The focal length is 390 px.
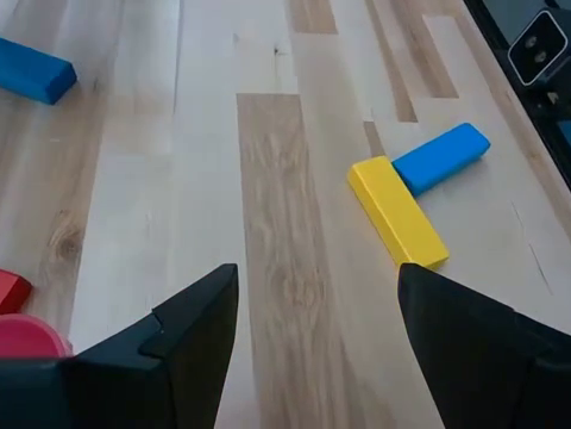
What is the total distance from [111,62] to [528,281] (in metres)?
0.31

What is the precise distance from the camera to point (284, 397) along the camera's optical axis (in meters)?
0.18

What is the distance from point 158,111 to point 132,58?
0.185 feet

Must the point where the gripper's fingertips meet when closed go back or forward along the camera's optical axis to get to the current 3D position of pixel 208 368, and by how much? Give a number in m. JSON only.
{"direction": "back", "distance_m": 0.030}

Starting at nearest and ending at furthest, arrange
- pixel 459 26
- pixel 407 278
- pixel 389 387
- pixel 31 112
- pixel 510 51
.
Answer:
pixel 407 278 < pixel 389 387 < pixel 31 112 < pixel 510 51 < pixel 459 26

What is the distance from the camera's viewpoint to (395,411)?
0.603 ft

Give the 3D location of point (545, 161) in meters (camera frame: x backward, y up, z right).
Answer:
(-0.283, 0.039, 0.191)

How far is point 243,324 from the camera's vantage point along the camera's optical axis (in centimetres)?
19.5

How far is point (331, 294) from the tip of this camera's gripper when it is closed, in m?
0.10

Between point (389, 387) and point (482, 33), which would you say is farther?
point (482, 33)

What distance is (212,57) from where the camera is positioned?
0.963 ft

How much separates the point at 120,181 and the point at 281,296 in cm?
11.7

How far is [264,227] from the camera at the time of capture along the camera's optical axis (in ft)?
0.74

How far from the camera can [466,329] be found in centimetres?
7.2

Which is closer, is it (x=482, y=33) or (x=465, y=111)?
(x=465, y=111)

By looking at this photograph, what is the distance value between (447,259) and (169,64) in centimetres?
23.2

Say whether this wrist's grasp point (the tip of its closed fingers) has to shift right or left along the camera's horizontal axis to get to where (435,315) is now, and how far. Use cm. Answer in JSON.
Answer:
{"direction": "right", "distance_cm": 2.3}

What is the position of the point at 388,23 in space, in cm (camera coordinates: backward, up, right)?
(-34.7, 17.2, 9.2)

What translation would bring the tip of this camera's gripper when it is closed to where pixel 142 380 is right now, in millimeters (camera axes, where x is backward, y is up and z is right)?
(58, -2, -28)

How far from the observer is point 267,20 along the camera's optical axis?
326mm

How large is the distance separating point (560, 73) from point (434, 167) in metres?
0.14

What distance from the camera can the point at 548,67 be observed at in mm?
286

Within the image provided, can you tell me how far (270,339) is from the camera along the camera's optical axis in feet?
0.64

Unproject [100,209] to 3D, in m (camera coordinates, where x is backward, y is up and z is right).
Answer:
(-0.217, 0.003, -0.105)

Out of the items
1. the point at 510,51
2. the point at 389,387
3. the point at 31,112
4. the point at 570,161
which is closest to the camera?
the point at 389,387

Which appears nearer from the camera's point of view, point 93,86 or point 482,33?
point 93,86

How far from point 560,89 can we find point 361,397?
0.886ft
